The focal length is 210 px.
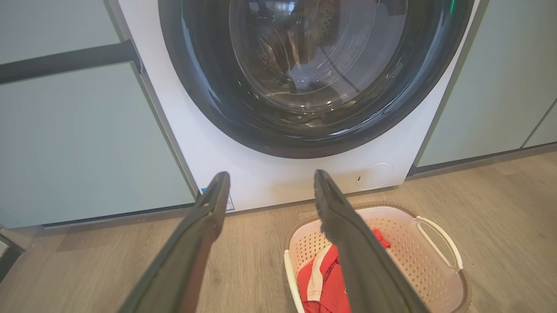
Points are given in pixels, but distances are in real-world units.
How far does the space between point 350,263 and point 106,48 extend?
432 millimetres

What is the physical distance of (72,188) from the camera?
0.49 meters

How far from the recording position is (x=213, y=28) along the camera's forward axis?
0.32m

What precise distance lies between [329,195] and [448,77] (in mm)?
540

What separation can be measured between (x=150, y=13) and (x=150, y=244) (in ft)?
1.89

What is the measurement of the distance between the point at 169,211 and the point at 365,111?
63.7 cm

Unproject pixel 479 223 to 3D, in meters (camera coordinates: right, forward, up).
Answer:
(0.561, 0.567, -0.202)

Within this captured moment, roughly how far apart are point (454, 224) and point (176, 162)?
0.75 metres

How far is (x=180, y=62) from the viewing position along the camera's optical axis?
0.32 m

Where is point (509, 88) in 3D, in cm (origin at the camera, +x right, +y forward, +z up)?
(59.4, 51.1, 16.0)

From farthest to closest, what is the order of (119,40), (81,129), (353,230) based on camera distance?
(81,129)
(119,40)
(353,230)

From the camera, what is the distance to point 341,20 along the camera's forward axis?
37.1 centimetres

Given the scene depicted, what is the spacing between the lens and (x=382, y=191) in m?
0.68

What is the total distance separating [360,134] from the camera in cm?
44.9

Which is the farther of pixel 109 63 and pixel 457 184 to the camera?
pixel 457 184

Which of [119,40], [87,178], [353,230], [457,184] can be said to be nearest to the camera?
[353,230]

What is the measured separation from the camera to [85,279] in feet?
1.74

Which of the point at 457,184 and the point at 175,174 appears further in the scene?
the point at 457,184

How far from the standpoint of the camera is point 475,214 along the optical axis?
59.0 cm

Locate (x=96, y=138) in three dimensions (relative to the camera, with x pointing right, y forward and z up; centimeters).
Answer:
(-35.8, 41.5, 2.5)

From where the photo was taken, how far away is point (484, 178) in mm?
693

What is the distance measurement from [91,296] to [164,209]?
25.8 cm

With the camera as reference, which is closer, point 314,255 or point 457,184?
point 314,255
